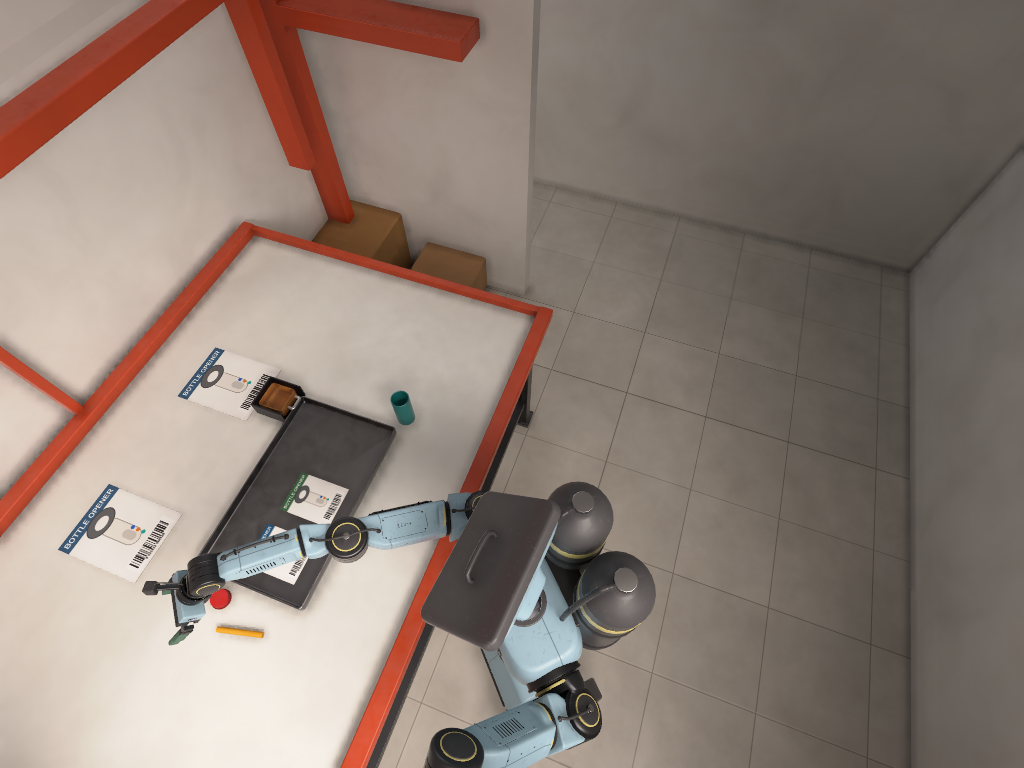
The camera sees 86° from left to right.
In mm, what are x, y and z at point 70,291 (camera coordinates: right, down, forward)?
(-1370, -287, 1721)

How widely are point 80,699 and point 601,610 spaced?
142.8 centimetres

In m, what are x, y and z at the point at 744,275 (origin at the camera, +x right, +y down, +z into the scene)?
(1.350, -0.630, 3.219)

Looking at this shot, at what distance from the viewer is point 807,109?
2.700 m

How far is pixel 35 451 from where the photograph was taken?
69.63 inches

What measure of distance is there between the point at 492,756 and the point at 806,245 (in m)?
3.309

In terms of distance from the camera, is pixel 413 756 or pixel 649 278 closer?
pixel 413 756

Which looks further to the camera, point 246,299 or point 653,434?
point 653,434

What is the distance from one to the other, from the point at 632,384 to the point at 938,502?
1370 millimetres

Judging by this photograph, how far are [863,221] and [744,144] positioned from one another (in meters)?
0.810

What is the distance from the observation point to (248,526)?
168.6 centimetres

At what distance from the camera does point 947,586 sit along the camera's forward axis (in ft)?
6.934

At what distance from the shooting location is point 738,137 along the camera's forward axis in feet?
9.610

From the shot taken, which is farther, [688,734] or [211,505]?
[688,734]

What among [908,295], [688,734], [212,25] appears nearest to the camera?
[212,25]

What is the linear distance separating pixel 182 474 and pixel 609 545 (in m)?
1.666

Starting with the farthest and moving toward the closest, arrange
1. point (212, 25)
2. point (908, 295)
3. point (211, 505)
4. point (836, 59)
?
1. point (908, 295)
2. point (836, 59)
3. point (212, 25)
4. point (211, 505)

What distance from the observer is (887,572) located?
7.745 ft

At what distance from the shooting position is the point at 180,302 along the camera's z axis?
2.076 metres

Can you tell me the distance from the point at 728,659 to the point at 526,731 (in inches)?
58.65

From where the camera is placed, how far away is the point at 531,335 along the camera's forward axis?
2001 millimetres

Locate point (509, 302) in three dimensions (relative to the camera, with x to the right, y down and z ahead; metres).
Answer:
(-0.009, -0.308, 2.092)

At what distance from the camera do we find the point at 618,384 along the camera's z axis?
111.73 inches
